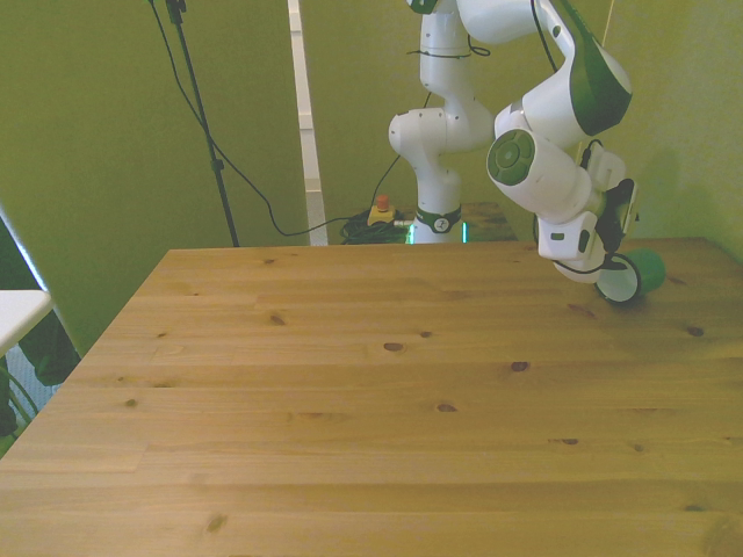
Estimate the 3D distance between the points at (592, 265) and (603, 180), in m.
0.126
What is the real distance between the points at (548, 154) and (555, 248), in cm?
15.4
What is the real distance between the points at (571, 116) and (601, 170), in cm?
13.4
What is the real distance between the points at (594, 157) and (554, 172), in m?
0.160
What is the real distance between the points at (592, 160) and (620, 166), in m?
0.057
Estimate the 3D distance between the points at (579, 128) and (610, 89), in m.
0.054
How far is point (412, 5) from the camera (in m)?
0.832
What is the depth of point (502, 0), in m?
0.655
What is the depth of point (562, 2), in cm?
60.1
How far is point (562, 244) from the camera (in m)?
0.644
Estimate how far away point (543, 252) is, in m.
0.669
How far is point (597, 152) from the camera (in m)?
0.675
